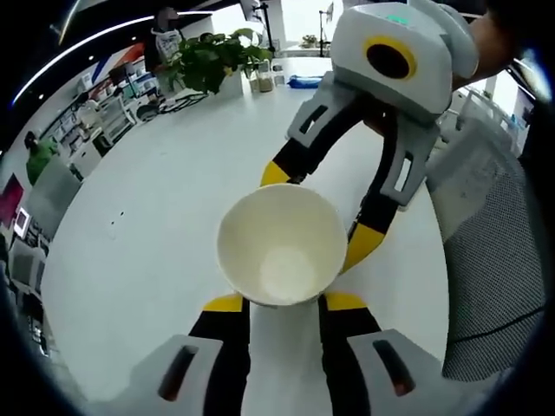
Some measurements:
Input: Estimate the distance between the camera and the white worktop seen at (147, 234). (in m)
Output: around 0.253 m
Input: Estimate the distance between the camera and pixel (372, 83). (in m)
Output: around 0.084 m
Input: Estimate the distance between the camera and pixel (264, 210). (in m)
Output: around 0.113 m
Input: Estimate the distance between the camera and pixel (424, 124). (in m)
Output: around 0.086 m
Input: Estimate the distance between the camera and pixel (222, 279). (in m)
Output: around 0.203 m
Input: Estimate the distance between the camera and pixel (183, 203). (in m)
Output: around 0.286 m
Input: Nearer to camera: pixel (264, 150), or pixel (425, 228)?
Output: pixel (425, 228)
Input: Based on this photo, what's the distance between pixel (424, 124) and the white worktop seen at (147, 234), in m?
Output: around 0.382 m
